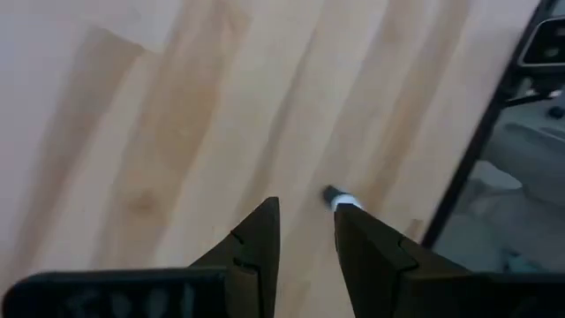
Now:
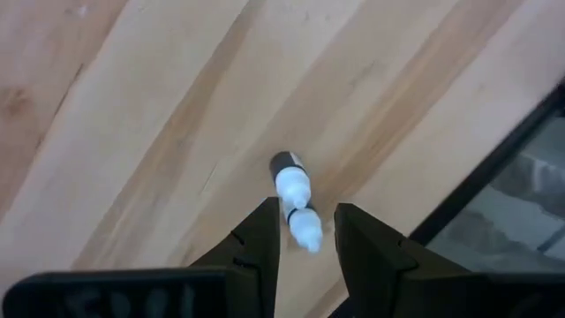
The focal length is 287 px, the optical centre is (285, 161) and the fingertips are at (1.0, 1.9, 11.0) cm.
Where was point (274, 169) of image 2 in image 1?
[326, 200]
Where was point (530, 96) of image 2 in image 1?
[481, 101]
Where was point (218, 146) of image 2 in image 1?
[284, 194]
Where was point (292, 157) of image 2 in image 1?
[335, 188]
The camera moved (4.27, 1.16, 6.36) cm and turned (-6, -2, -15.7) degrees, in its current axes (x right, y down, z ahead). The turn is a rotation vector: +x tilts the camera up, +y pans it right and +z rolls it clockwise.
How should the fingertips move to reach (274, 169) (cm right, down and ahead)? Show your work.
In image 1: (326, 200)
Lens distortion: small
With the camera's turn undone = (326, 200) rotated by (6, 2, 15.7) degrees = (328, 181)
Parallax in x = 328 - 274 = 54 px
Pixels from centre = 328 - 285 = 43 px
Depth = (focal length × move right - pixels from centre × move ahead) / parallax = (287 × 4.27 - 43 × 6.36) / 54 = (1225.49 - 273.48) / 54 = 952.01 / 54 = 17.6 cm
Right of the camera = (x - centre x) × depth / focal length = (274 - 285) × 17.6 / 287 = -0.7 cm
Down from the camera = (y - centre y) × depth / focal length = (169 - 161) × 17.6 / 287 = 0.5 cm
From the fingertips = (right, down, depth) - fingertips = (-0.7, 0.5, 17.6) - (1.0, 1.9, 11.0) = (-1.7, -1.4, 6.6) cm
Is that point where the fingertips would close? no
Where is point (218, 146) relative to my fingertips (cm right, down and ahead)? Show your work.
In image 1: (284, 194)
Lens distortion: small
With the camera's turn undone = (284, 194) rotated by (6, 2, 15.7) degrees = (289, 164)
Parallax in x = 289 - 218 = 71 px
Pixels from centre = 289 - 285 = 4 px
Depth = (focal length × move right - pixels from centre × move ahead) / parallax = (287 × 4.27 - 4 × 6.36) / 71 = (1225.49 - 25.44) / 71 = 1200.05 / 71 = 16.9 cm
Right of the camera = (x - centre x) × depth / focal length = (218 - 285) × 16.9 / 287 = -3.9 cm
Down from the camera = (y - centre y) × depth / focal length = (146 - 161) × 16.9 / 287 = -0.9 cm
From the fingertips = (right, down, depth) - fingertips = (-3.9, -0.9, 16.9) - (1.0, 1.9, 11.0) = (-4.9, -2.8, 5.9) cm
Is that point where the fingertips would close? no
